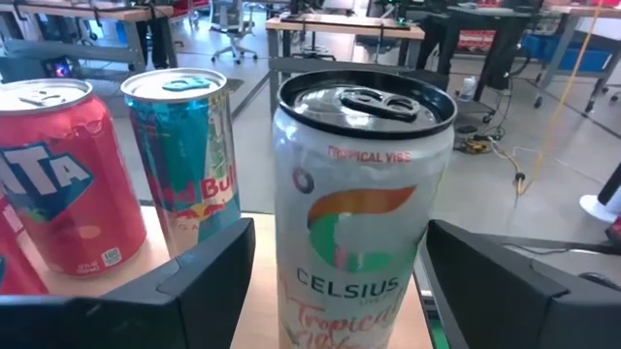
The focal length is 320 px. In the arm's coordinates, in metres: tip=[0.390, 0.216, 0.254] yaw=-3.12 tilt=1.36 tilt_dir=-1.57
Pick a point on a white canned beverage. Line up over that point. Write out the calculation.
White canned beverage: pixel (363, 130)
Spot straight below the gripper: (342, 232)
Offset right in the picture ≈ -0.003 m
Offset up in the picture ≈ -0.011 m, after correcting for the viewing angle (in raw pixels, the point is above the landing spot)
Picture right, in the arm's axes = (cos(yaw), sin(yaw)) = (cos(-3.12), sin(-3.12)) = (-1.000, -0.022)
Picture up, in the arm's axes = (-sin(yaw), cos(yaw)) = (0.022, -1.000)
Move = offset right × picture right + offset up × picture up = -0.003 × (-1.000, -0.022) + (-0.011) × (0.022, -1.000) = (0.003, 0.011) m
Target = tip + move = (0.390, 0.216) + (0.003, 0.011) = (0.393, 0.227) m
Length of the move = √(0.003² + 0.011²) = 0.011 m
Lined up to begin with (within 0.02 m)? 0.011 < 0.02, so yes
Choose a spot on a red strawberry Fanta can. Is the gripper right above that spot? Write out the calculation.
Red strawberry Fanta can: pixel (63, 173)
Spot straight below the gripper: (342, 232)
Offset right in the picture ≈ -0.147 m
Offset up in the picture ≈ 0.064 m
Picture right, in the arm's axes = (cos(yaw), sin(yaw)) = (cos(-3.12), sin(-3.12)) = (-1.000, -0.022)
Picture up, in the arm's axes = (-sin(yaw), cos(yaw)) = (0.022, -1.000)
Move = offset right × picture right + offset up × picture up = -0.147 × (-1.000, -0.022) + 0.064 × (0.022, -1.000) = (0.148, -0.061) m
Target = tip + move = (0.390, 0.216) + (0.148, -0.061) = (0.538, 0.155) m
Length of the move = √(0.148² + (-0.061)²) = 0.160 m
Lined up (within 0.02 m)? 0.160 ≥ 0.02, so no
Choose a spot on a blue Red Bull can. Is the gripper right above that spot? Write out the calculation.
Blue Red Bull can: pixel (176, 97)
Spot straight below the gripper: (342, 232)
Offset right in the picture ≈ -0.080 m
Offset up in the picture ≈ 0.065 m
Picture right, in the arm's axes = (cos(yaw), sin(yaw)) = (cos(-3.12), sin(-3.12)) = (-1.000, -0.022)
Picture up, in the arm's axes = (-sin(yaw), cos(yaw)) = (0.022, -1.000)
Move = offset right × picture right + offset up × picture up = -0.080 × (-1.000, -0.022) + 0.065 × (0.022, -1.000) = (0.081, -0.063) m
Target = tip + move = (0.390, 0.216) + (0.081, -0.063) = (0.471, 0.153) m
Length of the move = √(0.081² + (-0.063)²) = 0.103 m
Lined up (within 0.02 m)? 0.103 ≥ 0.02, so no
